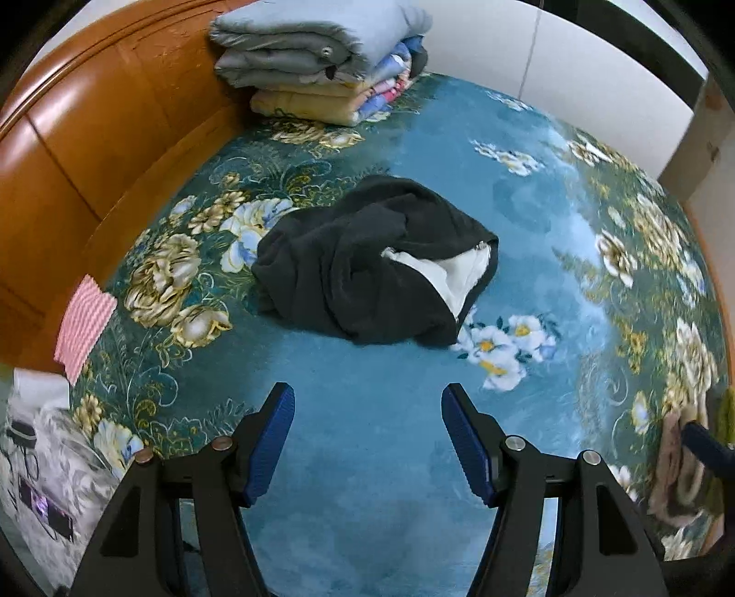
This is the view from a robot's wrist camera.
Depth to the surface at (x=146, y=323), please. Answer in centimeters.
Depth: 43.1 cm.
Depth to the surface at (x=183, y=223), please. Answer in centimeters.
Depth: 53.6 cm.
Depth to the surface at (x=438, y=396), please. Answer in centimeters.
Depth: 38.3 cm.
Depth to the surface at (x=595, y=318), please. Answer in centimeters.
Depth: 43.3 cm.
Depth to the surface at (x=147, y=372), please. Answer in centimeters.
Depth: 39.1 cm.
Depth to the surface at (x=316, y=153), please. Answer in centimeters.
Depth: 62.4 cm.
